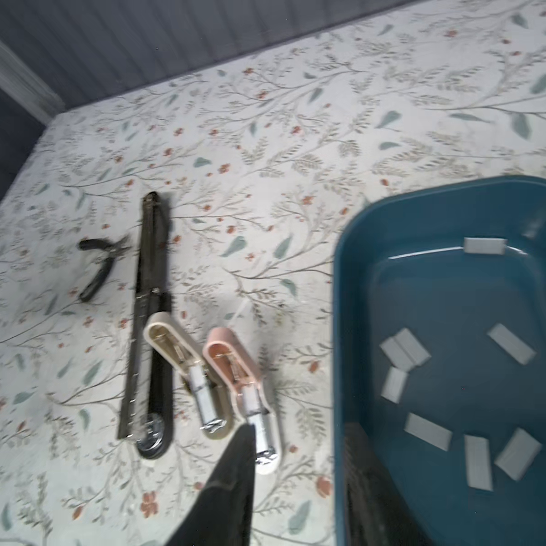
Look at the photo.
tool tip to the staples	157 mm
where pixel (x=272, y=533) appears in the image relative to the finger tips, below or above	Below
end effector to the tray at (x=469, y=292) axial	144 mm
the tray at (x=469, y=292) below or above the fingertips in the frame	Above
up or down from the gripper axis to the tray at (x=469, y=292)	Down
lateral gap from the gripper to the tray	Right by 137 mm
